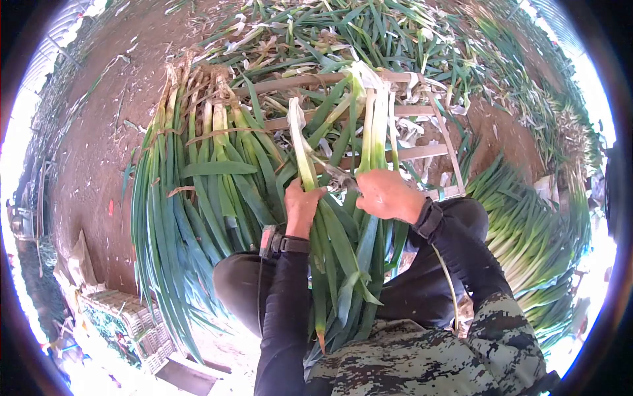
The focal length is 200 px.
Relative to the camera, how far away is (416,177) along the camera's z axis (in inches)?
32.87

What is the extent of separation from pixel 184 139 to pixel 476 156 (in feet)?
4.867

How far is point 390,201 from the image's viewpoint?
316 millimetres

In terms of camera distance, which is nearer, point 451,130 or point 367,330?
point 367,330

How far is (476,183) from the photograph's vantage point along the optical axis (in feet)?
2.901

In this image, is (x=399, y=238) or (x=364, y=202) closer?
(x=364, y=202)

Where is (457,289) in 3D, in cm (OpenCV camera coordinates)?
(35.4, 23.5, 35.7)

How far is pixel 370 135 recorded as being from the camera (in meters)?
0.619

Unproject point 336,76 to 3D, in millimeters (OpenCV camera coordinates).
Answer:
(96, -460, 707)

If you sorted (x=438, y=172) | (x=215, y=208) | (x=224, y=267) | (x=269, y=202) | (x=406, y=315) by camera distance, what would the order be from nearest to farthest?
1. (x=224, y=267)
2. (x=406, y=315)
3. (x=215, y=208)
4. (x=269, y=202)
5. (x=438, y=172)

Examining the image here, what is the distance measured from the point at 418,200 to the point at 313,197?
0.706ft

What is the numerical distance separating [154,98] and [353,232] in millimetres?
1526

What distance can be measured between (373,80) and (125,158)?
58.29 inches

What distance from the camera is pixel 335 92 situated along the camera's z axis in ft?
2.111

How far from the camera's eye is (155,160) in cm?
43.1

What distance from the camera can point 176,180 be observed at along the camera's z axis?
475 mm

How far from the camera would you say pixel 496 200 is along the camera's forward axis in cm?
77.9

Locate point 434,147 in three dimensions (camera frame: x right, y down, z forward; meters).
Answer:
(0.465, -0.173, 0.660)

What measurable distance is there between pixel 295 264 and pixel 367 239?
0.540 ft

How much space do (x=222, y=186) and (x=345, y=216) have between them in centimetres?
34.4

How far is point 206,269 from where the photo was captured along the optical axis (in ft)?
1.569

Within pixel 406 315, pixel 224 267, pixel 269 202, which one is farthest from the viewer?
pixel 269 202

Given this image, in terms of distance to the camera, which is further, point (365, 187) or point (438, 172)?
point (438, 172)
